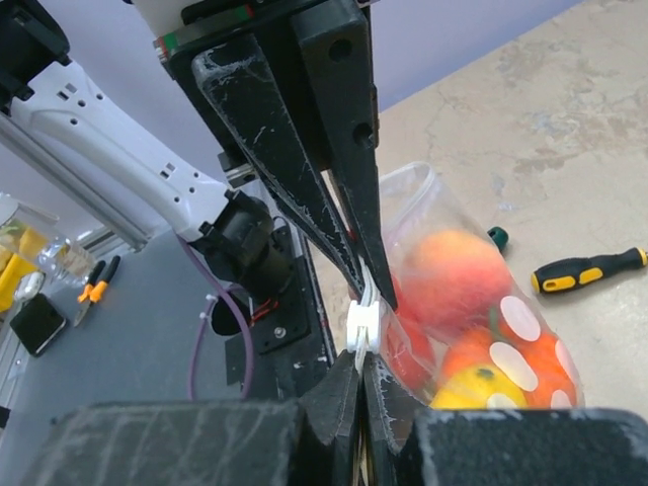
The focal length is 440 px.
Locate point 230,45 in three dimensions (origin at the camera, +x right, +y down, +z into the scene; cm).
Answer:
(-2.7, -5.9, 13.4)

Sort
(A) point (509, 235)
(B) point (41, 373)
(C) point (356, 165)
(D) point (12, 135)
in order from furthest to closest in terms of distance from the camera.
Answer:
(B) point (41, 373) > (D) point (12, 135) > (A) point (509, 235) > (C) point (356, 165)

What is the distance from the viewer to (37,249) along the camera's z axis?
821 millimetres

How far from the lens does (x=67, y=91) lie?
42.1cm

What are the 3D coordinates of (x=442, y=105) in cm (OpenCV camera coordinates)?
(18.9, -21.8, 68.5)

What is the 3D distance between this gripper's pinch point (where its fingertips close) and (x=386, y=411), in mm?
62

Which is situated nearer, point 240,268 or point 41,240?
point 240,268

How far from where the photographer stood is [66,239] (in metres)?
0.828

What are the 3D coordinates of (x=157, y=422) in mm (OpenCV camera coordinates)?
(-13, 14, 34)

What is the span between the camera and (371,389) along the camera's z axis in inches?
3.84

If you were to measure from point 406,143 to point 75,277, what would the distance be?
2.062 feet

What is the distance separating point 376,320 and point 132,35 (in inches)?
25.22

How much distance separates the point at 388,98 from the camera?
763 millimetres

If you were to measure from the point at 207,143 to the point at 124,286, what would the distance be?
279 mm

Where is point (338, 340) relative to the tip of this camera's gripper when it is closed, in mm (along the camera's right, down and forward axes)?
(5, 74, 357)

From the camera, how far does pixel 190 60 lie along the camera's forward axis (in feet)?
0.449

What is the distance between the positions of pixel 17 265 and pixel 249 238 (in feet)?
2.537

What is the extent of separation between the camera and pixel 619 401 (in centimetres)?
32.9

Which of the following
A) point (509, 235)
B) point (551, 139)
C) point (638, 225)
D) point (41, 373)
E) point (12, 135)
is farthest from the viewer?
point (41, 373)

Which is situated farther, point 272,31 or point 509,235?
point 509,235

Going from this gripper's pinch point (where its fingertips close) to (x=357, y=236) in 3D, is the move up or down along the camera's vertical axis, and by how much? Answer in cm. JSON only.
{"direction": "up", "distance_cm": 4.0}

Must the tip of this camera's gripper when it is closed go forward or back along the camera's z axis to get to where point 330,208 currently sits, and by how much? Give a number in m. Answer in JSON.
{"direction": "forward", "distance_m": 0.025}

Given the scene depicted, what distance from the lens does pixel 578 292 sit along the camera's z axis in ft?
1.308

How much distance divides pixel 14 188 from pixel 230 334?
1.623 feet

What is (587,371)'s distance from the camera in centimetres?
35.3

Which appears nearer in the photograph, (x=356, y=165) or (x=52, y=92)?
(x=356, y=165)

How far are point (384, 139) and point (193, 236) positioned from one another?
359 millimetres
